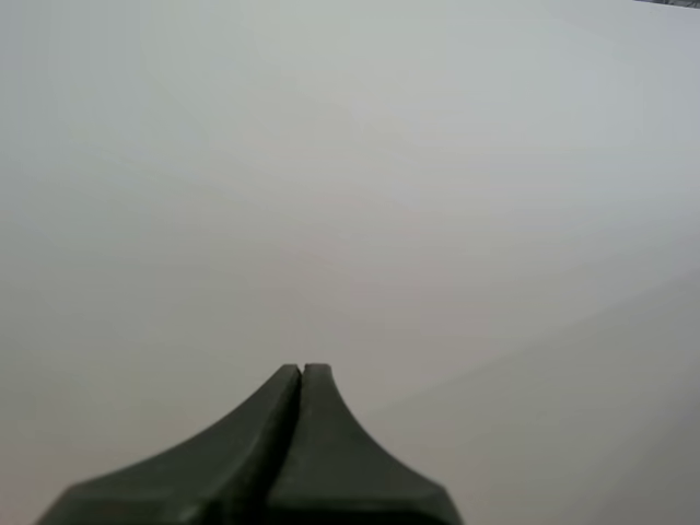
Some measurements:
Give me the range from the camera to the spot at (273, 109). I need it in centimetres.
41.1
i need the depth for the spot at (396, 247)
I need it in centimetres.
43.5
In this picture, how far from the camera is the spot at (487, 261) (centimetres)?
43.0
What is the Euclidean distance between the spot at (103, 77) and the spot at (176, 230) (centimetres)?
16.4
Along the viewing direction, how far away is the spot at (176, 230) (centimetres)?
45.0
